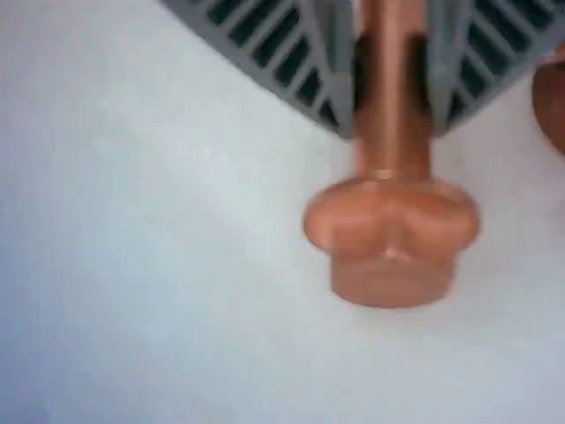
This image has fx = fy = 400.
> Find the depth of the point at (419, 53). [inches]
3.4 inches
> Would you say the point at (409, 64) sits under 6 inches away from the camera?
Yes
